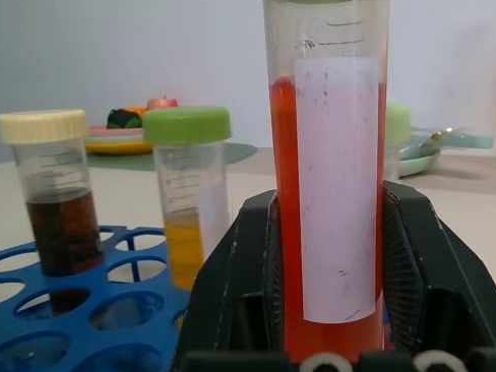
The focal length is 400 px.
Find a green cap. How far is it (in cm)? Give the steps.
Location: (185, 125)
Endpoints: (143, 127), (229, 123)
Span in pixels = √((229 - 143)² + (127 - 123)²) = 86 px
Actual span ≈ 3.3 cm
Depth = focal length · actual span / span in pixels = 400 · 3.3 / 86 = 15.3 cm
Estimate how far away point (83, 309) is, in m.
0.156
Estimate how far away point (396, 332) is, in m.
0.080
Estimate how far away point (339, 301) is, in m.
0.092
